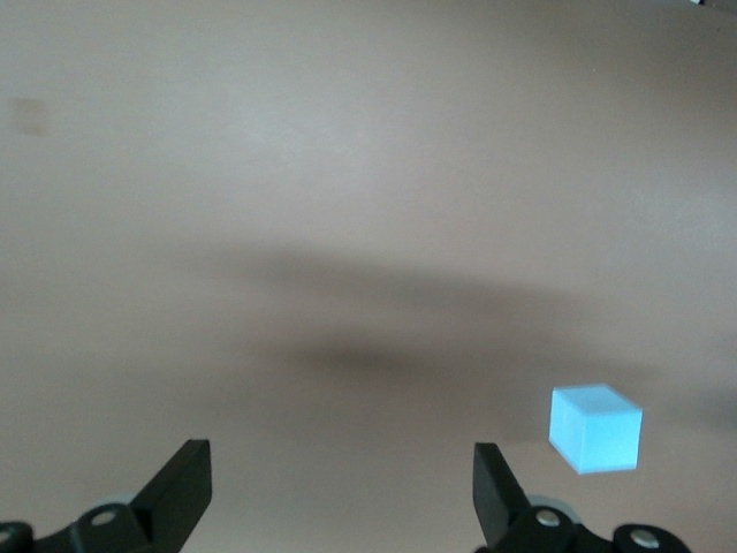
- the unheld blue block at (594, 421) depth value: 0.391 m
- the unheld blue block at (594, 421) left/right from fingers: right by 0.207 m
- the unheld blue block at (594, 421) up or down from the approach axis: down
